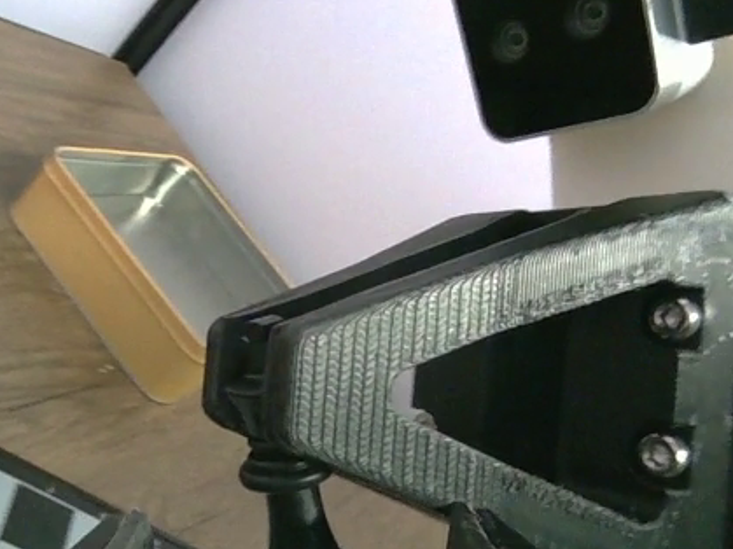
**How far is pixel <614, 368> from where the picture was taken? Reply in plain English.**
I'd estimate 114 mm.

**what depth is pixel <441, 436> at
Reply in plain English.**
91 mm or so.

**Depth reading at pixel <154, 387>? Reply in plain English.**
437 mm or so.

